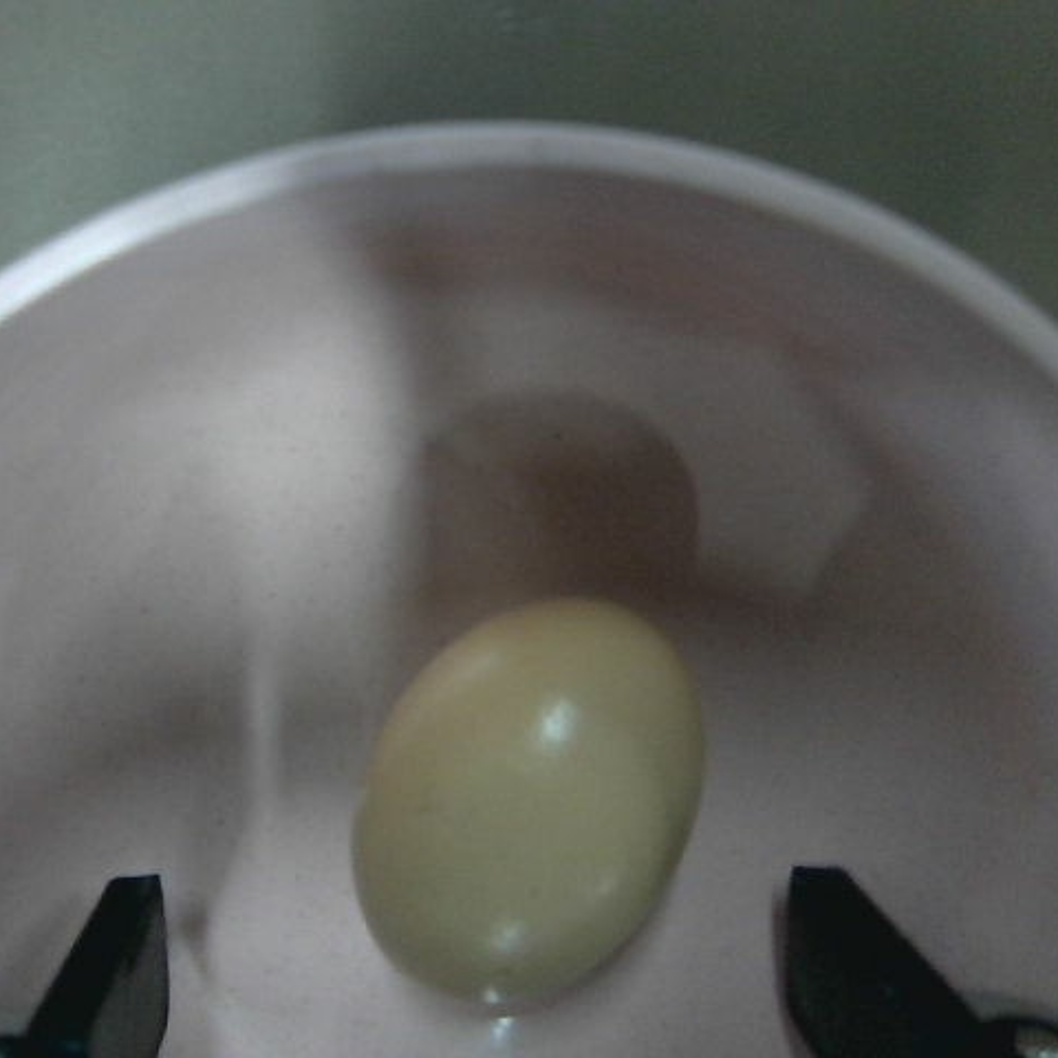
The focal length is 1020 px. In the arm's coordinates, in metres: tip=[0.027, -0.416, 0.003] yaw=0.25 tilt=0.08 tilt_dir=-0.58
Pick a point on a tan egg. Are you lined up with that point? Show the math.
Tan egg: at (532, 787)
Where the gripper would land: (468, 899)
Offset right in the image ≈ 0.006 m
Offset up in the image ≈ 0.028 m
Image right, in the arm's axes = (cos(yaw), sin(yaw)) = (cos(0.25), sin(0.25)) = (0.969, 0.247)
Image up, in the arm's axes = (-sin(yaw), cos(yaw)) = (-0.247, 0.969)
Move = offset right × image right + offset up × image up = 0.006 × (0.969, 0.247) + 0.028 × (-0.247, 0.969) = (-0.001, 0.029) m
Goal = tip + move = (0.027, -0.416) + (-0.001, 0.029) = (0.026, -0.387) m
Length of the move = √((-0.001)² + 0.029²) = 0.029 m
Lined up (within 0.02 m)? 0.029 ≥ 0.02, so no
